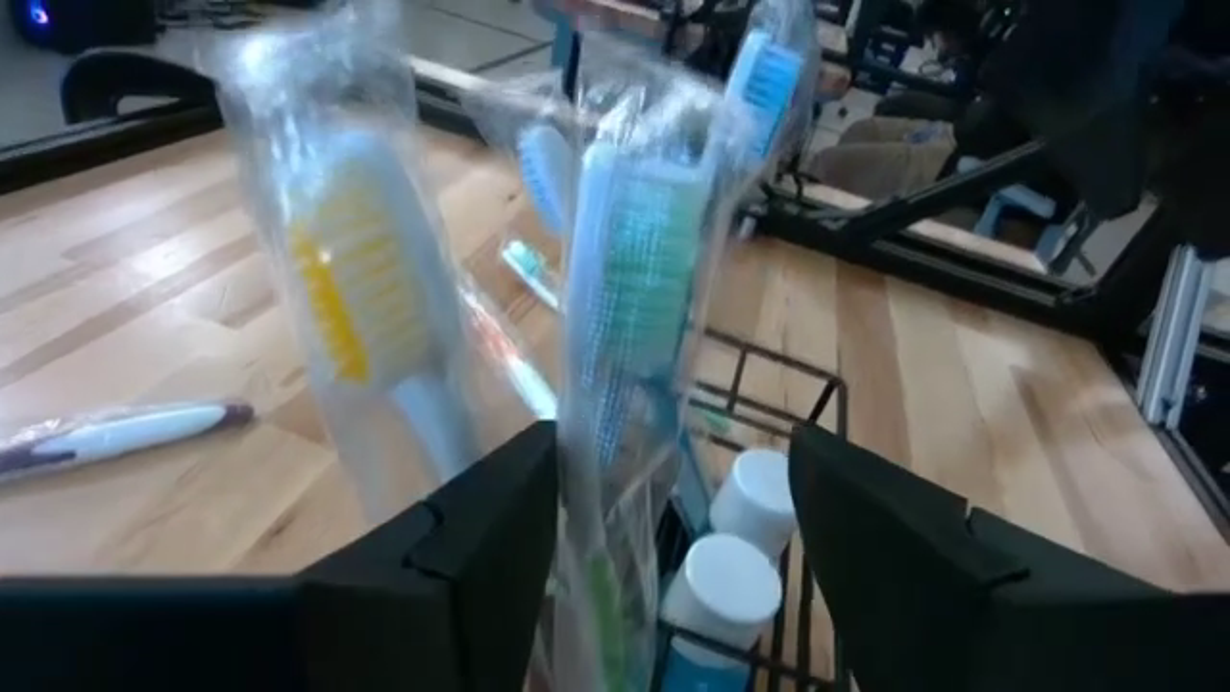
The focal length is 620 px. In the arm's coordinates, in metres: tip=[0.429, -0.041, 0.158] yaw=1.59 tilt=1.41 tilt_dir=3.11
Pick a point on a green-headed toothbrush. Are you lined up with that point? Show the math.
Green-headed toothbrush: pixel (627, 325)
Where the gripper would land if lowered straight down: (676, 459)
Error right in the picture: about -0.016 m
Error up in the picture: about 0.002 m
Picture right, in the arm's axes = (cos(yaw), sin(yaw)) = (cos(1.59), sin(1.59)) = (-0.019, 1.000)
Picture up, in the arm's axes = (-sin(yaw), cos(yaw)) = (-1.000, -0.019)
Move = error right * picture right + error up * picture up = -0.016 * (-0.019, 1.000) + 0.002 * (-1.000, -0.019) = (-0.002, -0.016) m
Goal = tip + move = (0.429, -0.041) + (-0.002, -0.016) = (0.427, -0.057) m
Distance to move = sqrt((-0.002)^2 + (-0.016)^2) = 0.016 m
Lined up (within 0.02 m)? 0.016 < 0.02, so yes
